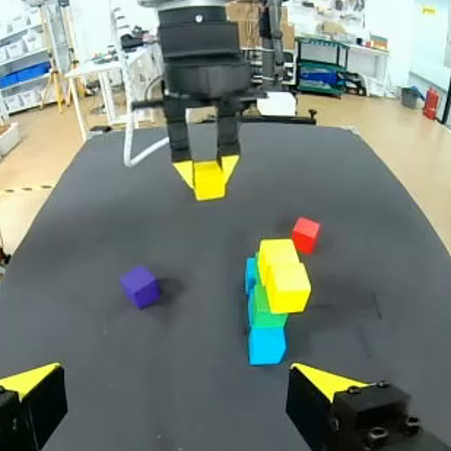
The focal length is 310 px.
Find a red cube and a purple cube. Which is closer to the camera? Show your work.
Red cube: at (305, 231), depth ≈ 37.2 cm
Purple cube: at (140, 285), depth ≈ 32.9 cm
Compare the depths: 32.9 < 37.2
Closer to the camera: purple cube
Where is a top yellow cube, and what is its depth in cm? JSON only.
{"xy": [273, 250], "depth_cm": 26.6}
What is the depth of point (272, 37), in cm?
189.4
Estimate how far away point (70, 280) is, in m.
0.380
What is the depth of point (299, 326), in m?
0.309
